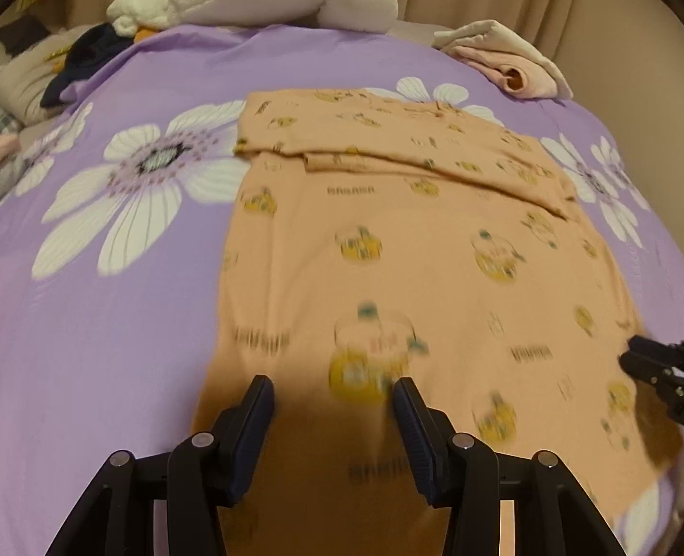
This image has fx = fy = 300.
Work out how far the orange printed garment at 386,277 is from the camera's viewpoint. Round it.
It's 15 centimeters away.

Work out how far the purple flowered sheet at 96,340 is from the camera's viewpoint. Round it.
It's 11 centimeters away.

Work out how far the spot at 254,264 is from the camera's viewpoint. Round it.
It's 14 centimeters away.

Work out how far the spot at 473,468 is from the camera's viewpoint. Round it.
It's 6 centimeters away.

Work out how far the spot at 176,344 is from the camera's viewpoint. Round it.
It's 12 centimeters away.

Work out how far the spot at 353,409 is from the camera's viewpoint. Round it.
It's 11 centimeters away.

